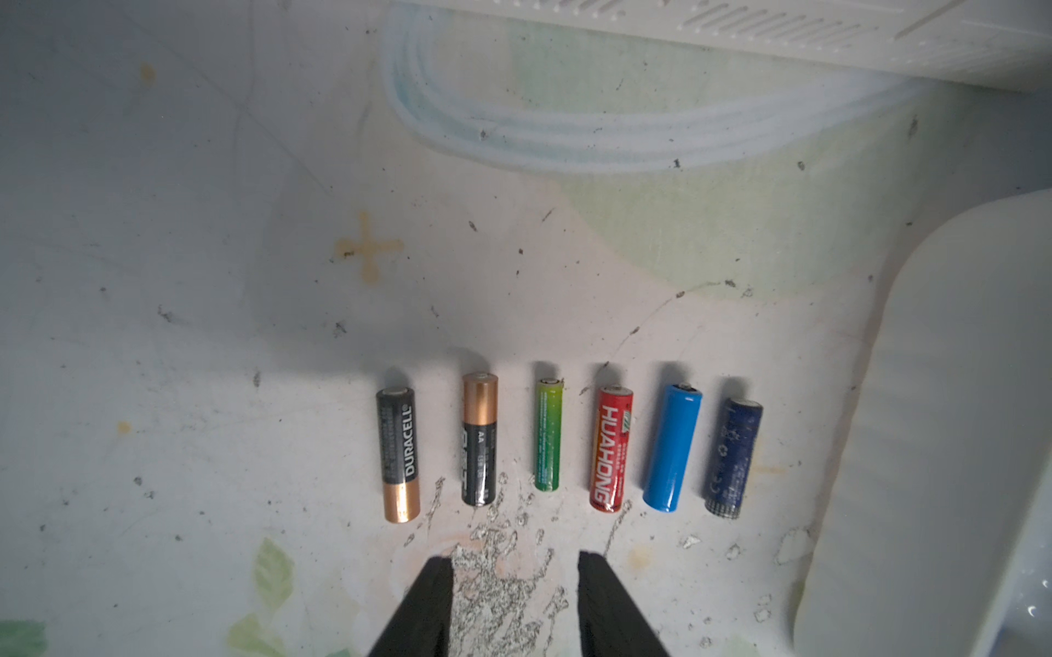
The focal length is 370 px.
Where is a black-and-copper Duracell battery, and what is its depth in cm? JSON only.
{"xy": [396, 409], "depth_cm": 13.4}
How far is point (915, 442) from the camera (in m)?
0.135
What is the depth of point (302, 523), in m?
0.152
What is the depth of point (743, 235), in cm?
14.5
